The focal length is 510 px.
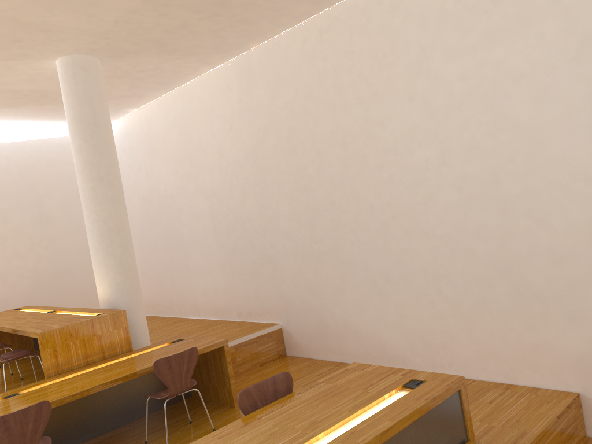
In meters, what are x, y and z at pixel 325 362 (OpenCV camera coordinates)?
(0.31, 1.47, 5.39)

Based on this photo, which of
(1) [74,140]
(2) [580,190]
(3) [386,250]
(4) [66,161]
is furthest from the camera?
(4) [66,161]

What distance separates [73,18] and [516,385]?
4694mm

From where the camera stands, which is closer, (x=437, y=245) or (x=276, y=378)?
(x=276, y=378)

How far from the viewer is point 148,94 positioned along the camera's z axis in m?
6.99

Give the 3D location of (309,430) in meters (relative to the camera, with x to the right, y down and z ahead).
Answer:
(0.06, 0.94, 2.31)

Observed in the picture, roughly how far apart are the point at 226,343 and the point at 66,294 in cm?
445

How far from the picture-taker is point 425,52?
412 centimetres

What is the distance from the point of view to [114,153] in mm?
5304

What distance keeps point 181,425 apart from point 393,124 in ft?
10.3

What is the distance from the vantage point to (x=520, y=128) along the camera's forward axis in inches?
144

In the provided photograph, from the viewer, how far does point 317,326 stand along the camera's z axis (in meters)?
5.49

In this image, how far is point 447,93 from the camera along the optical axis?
4.03 meters

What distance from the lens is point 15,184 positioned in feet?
24.8

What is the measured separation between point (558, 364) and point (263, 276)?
329 cm

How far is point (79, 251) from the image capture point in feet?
26.5

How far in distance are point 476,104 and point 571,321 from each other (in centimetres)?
171

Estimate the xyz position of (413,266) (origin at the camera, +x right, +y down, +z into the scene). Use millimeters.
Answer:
(1028, 386, 4480)

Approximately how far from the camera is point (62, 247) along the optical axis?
7.91 m

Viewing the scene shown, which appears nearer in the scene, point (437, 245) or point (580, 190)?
point (580, 190)

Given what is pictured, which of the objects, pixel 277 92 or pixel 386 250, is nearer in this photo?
pixel 386 250

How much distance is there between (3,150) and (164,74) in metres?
3.10

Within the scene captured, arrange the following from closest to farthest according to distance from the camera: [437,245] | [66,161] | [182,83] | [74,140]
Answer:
[437,245] → [74,140] → [182,83] → [66,161]
